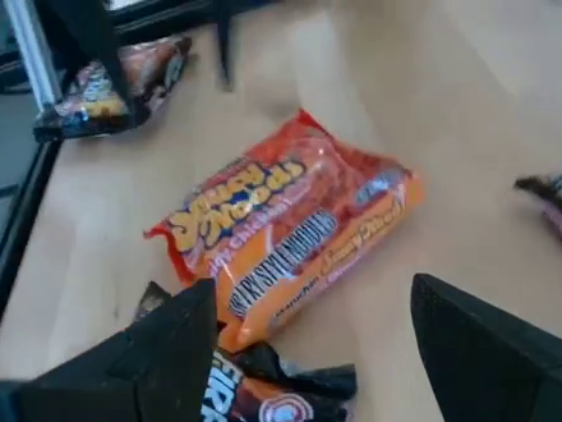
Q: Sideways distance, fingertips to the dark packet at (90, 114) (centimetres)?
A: 16.7 to the left
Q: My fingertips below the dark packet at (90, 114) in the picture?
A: yes
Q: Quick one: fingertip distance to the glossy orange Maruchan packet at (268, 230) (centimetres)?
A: 10.3
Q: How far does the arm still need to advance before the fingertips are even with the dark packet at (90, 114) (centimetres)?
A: 27.3
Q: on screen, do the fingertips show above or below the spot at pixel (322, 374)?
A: above
